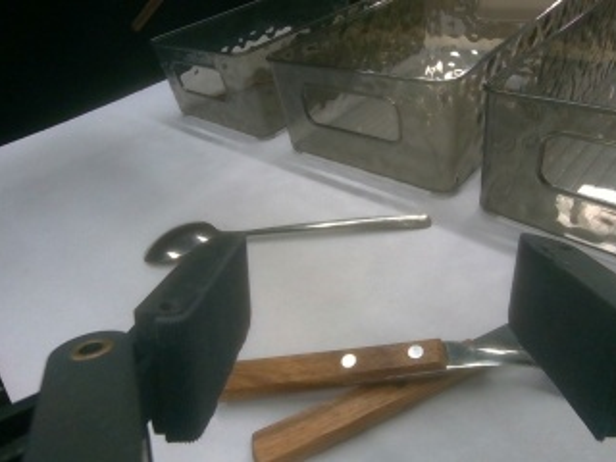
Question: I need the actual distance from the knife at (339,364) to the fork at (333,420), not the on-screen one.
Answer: Best guess: 2.1cm.

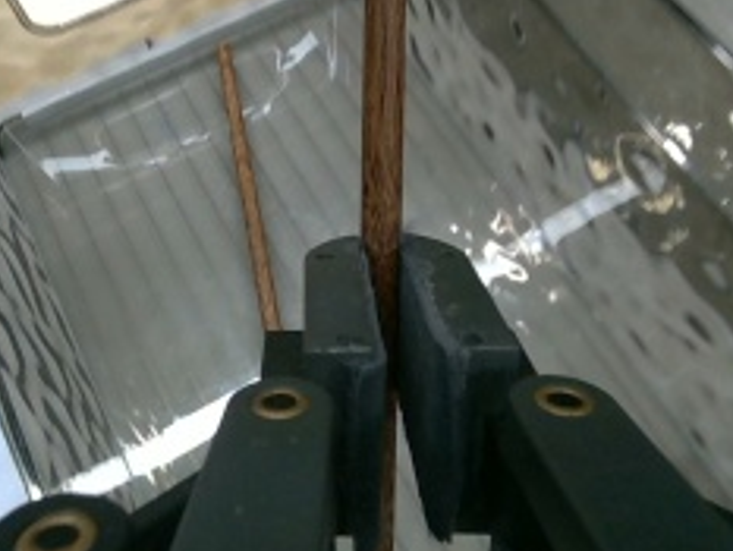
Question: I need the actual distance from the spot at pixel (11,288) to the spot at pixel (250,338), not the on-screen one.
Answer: Best guess: 7.2cm.

